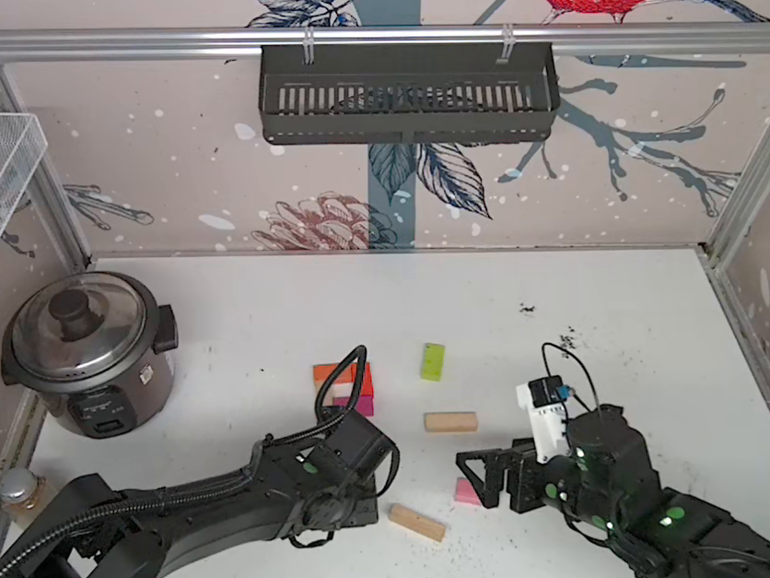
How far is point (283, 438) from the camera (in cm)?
71.3
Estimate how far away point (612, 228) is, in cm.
124.3
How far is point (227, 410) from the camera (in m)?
1.029
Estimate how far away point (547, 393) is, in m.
0.738
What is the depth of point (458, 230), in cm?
124.5
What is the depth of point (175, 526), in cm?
49.5
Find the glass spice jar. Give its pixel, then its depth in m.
(17, 484), 0.840 m
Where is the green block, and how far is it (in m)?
(433, 356), 1.090 m
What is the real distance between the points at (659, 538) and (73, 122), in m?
1.010
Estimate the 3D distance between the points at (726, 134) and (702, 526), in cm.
73.7
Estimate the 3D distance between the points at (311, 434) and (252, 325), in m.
0.457
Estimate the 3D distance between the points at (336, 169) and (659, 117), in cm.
52.9
